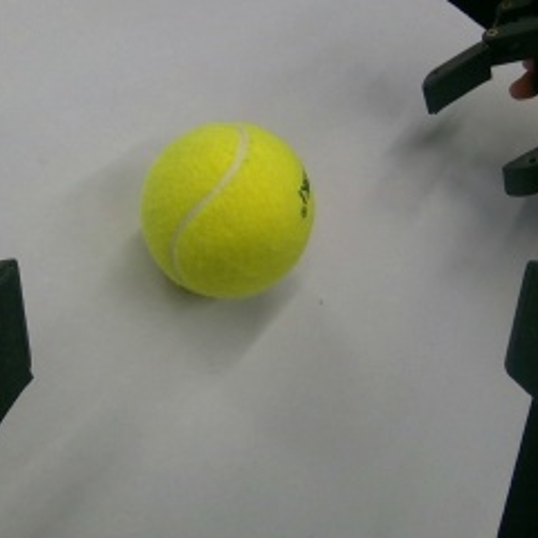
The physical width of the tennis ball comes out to 0.060 m.
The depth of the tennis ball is 0.158 m.
